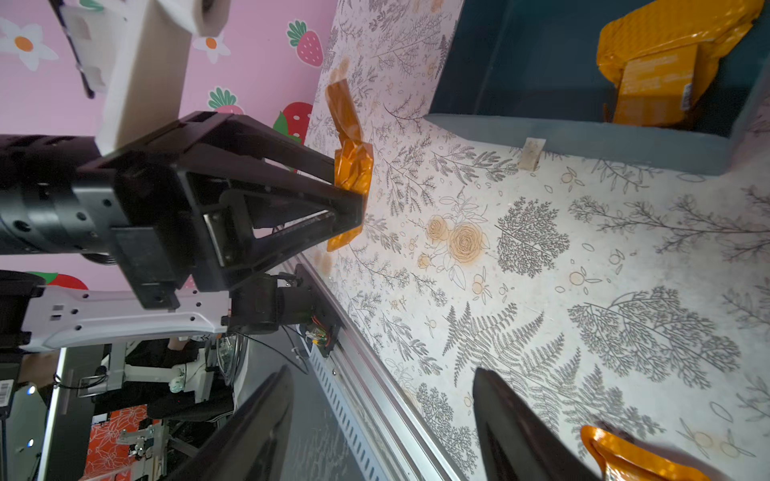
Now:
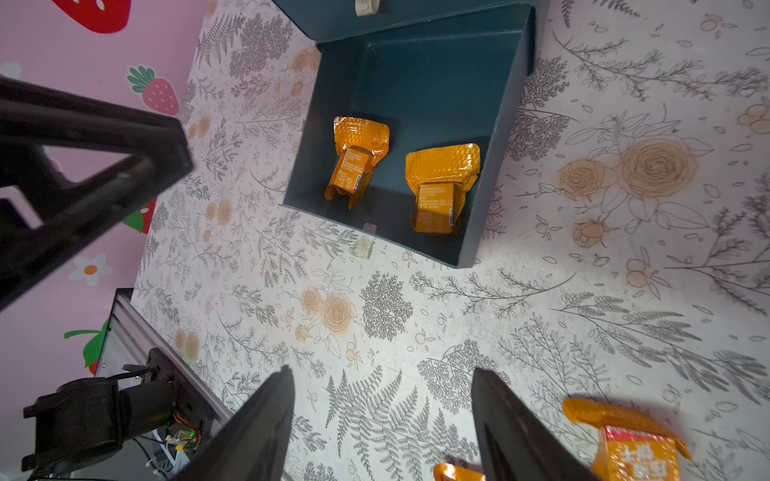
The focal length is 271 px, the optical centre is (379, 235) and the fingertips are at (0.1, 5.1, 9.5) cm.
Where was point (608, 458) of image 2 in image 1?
out of view
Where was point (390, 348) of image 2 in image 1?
[531, 286]
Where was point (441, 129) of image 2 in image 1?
out of view
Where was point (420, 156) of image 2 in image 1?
[630, 20]
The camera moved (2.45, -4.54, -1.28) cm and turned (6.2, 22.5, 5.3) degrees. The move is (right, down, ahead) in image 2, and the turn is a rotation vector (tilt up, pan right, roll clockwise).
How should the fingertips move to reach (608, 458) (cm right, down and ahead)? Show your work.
In image 1: out of view, so can't triangulate
Depth ~ 16.6 cm
Right of the camera ~ 14.1 cm
Down from the camera ~ 12.8 cm
Offset = (right, down, depth) - fingertips = (14.1, 12.8, 16.6) - (0.1, 5.1, 9.5) = (14.0, 7.7, 7.1) cm
Between the fingers? no
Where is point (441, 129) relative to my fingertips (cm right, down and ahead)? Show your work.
In image 1: out of view, so can't triangulate
Depth ~ 26.3 cm
Right of the camera ~ 6.1 cm
Down from the camera ~ -9.6 cm
Offset = (right, down, depth) - fingertips = (6.1, -9.6, 26.3) - (0.1, 5.1, 9.5) = (6.0, -14.7, 16.8) cm
Between the fingers? no
